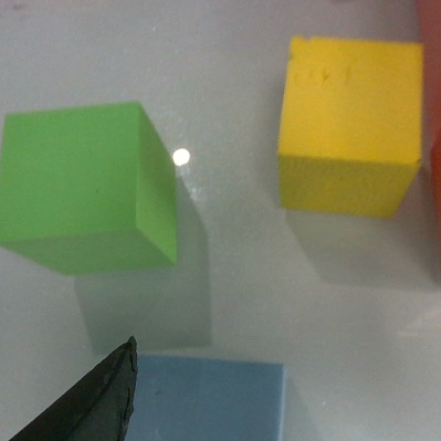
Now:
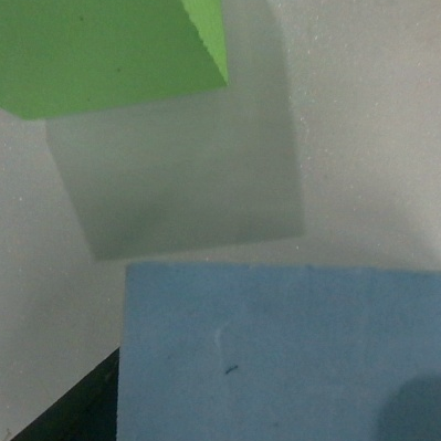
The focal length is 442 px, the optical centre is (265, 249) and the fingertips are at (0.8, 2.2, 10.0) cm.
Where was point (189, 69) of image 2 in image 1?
[154, 259]
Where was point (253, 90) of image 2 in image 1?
[190, 266]
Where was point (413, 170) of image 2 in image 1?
[269, 312]
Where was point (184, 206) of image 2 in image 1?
[147, 325]
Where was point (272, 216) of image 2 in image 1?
[195, 333]
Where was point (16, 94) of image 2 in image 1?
[59, 262]
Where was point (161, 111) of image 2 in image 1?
[139, 273]
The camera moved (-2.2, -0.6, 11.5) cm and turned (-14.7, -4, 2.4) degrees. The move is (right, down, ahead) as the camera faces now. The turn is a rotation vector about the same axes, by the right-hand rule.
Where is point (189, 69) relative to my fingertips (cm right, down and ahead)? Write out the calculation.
Same point in image 1: (154, 259)
Lens distortion: small
Corrected for the turn = (154, 259) rotated by (14.7, 4, -2.4) degrees = (182, 149)
Parallax in y = 149 - 69 = 80 px
Pixels from centre = 149 - 249 = -100 px
Depth = (focal length * move down - pixels from centre * move ahead) / parallax = (442 * (-0.6) - (-100) * 11.5) / 80 = (-265.2 - (-1150)) / 80 = 884.8 / 80 = 11.1 cm
Right of the camera = (x - centre x) * depth / focal length = (189 - 265) * 11.1 / 442 = -1.9 cm
Down from the camera = (y - centre y) * depth / focal length = (69 - 249) * 11.1 / 442 = -4.5 cm
From the fingertips = (right, down, depth) - fingertips = (-1.9, -4.5, 11.1) - (0.8, 2.2, 10.0) = (-2.7, -6.7, 1.1) cm
Is that point where the fingertips would close? no
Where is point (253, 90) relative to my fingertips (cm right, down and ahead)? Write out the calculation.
Same point in image 1: (190, 266)
Lens distortion: small
Corrected for the turn = (190, 266) rotated by (14.7, 4, -2.4) degrees = (219, 154)
Parallax in y = 154 - 90 = 64 px
Pixels from centre = 154 - 249 = -95 px
Depth = (focal length * move down - pixels from centre * move ahead) / parallax = (442 * (-0.6) - (-95) * 11.5) / 64 = (-265.2 - (-1092.5)) / 64 = 827.3 / 64 = 12.9 cm
Right of the camera = (x - centre x) * depth / focal length = (253 - 265) * 12.9 / 442 = -0.4 cm
Down from the camera = (y - centre y) * depth / focal length = (90 - 249) * 12.9 / 442 = -4.6 cm
From the fingertips = (right, down, depth) - fingertips = (-0.4, -4.6, 12.9) - (0.8, 2.2, 10.0) = (-1.2, -6.8, 2.9) cm
Is that point where the fingertips would close? no
